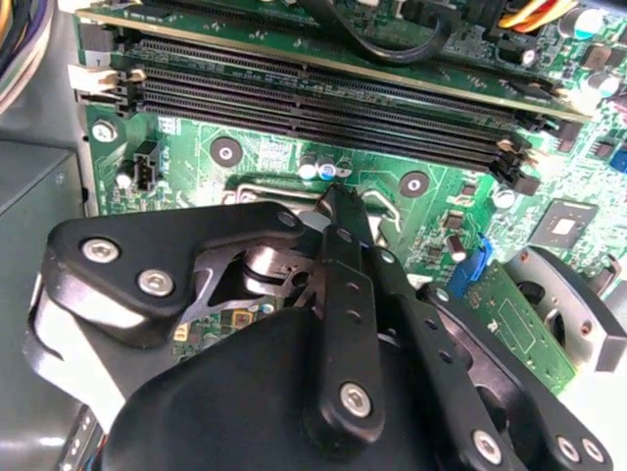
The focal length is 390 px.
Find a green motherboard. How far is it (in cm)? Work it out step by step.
Position in the image: (458, 200)
Opposite edges: (89, 140), (620, 151)
Span in pixels = √((620 − 89)² + (151 − 140)²) = 531 px
Actual span ≈ 20.5 cm
Depth = focal length × actual span ÷ span in pixels = 390 × 20.5 ÷ 531 = 15.1 cm
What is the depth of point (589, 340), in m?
0.117
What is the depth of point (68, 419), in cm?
18.1
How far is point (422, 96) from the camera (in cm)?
13.3
